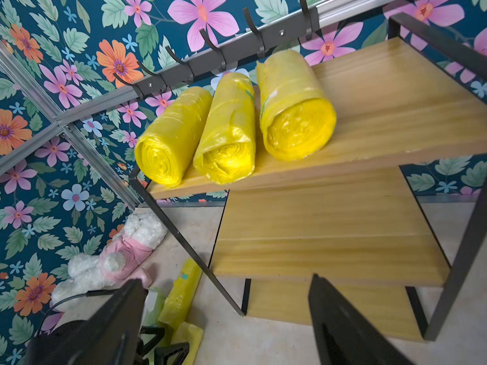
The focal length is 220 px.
Aligning the claw with the yellow roll @ <297, 115> in the gripper's own frame takes 5.5 cm to the right and 4.8 cm up.
The forward distance from the fingertips along the approach axis to the yellow roll @ <297, 115> is 9.6 cm.
